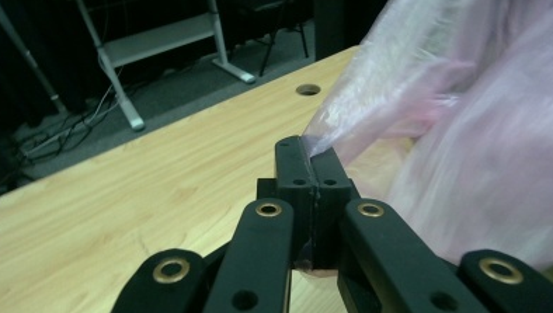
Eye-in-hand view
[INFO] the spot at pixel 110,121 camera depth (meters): 1.82
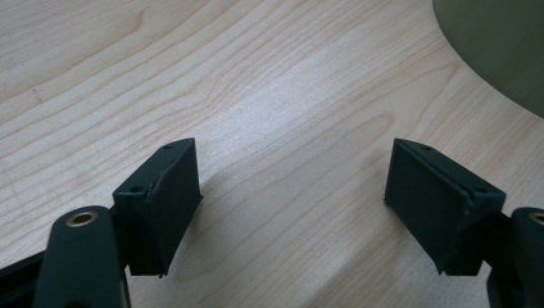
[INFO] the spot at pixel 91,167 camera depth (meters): 0.11
